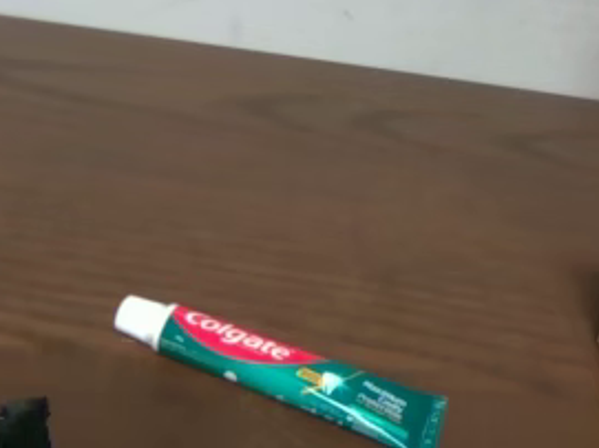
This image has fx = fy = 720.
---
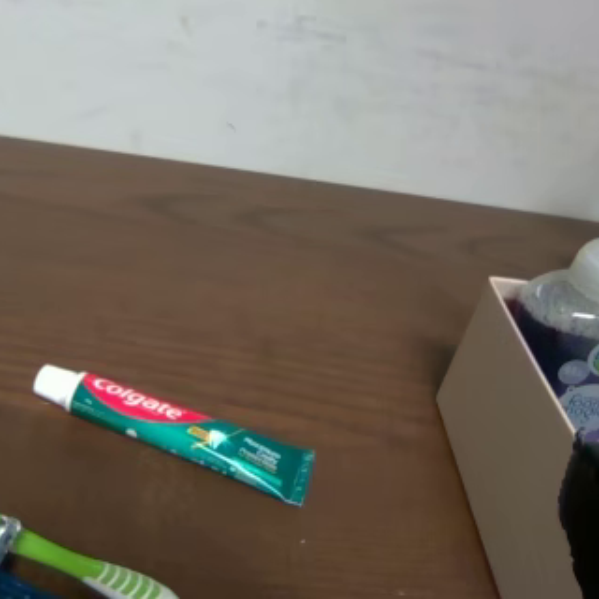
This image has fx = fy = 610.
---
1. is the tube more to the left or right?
Left
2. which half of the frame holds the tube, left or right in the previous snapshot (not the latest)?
Right
